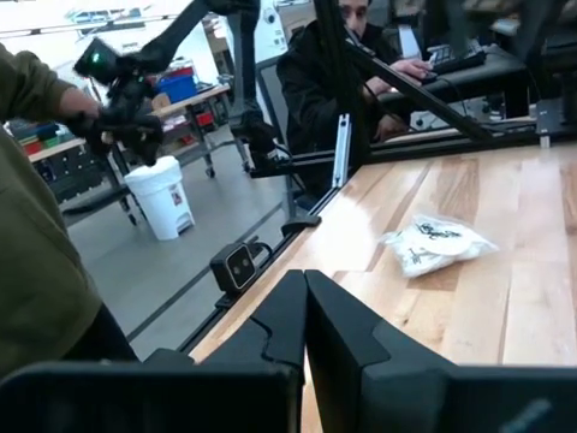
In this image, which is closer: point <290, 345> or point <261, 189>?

That would be point <290, 345>.

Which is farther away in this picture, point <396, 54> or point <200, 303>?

I think point <200, 303>.

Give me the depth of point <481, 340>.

Around 0.31 m.

